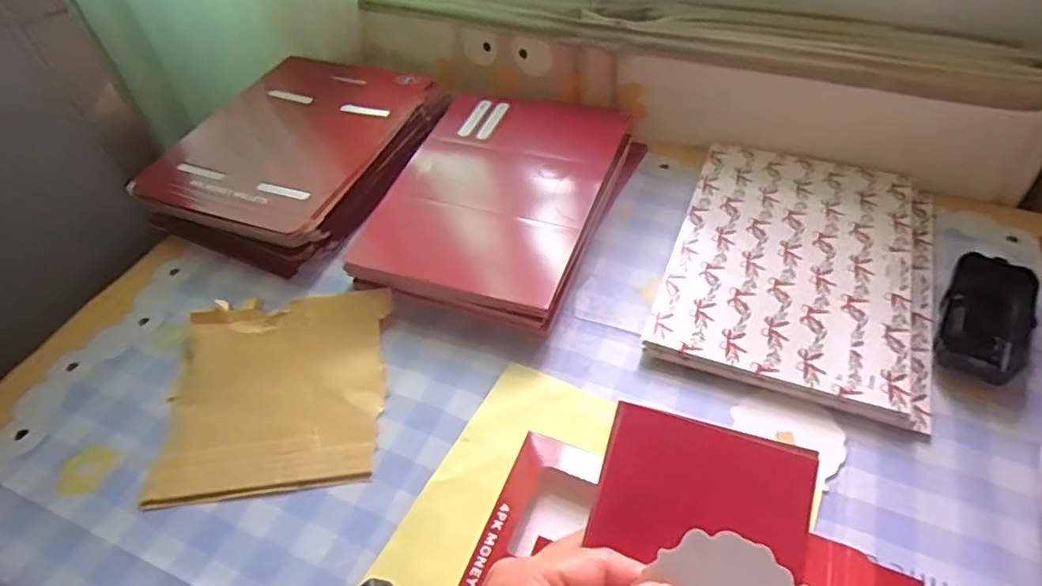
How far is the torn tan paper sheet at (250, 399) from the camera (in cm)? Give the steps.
Edges: (140, 506), (389, 290)
Actual size ≈ 23.5 cm
Size in pixels = √((389 − 140)² + (506 − 290)²) = 330 px
Focal length ≈ 600 px
Distance from the camera = focal length × actual size / size in pixels = 600 × 23.5 / 330 = 42.7 cm
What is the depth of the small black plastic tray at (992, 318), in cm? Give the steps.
Edges: (1002, 258), (973, 376)
Actual size ≈ 8.6 cm
Size in pixels = √((1002 − 973)² + (376 − 258)²) = 122 px
Distance from the camera = focal length × actual size / size in pixels = 600 × 8.6 / 122 = 42.3 cm
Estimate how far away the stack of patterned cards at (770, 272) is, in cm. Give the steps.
Edges: (642, 330), (931, 414)
Actual size ≈ 24.3 cm
Size in pixels = √((931 − 642)² + (414 − 330)²) = 301 px
Distance from the camera = focal length × actual size / size in pixels = 600 × 24.3 / 301 = 48.4 cm
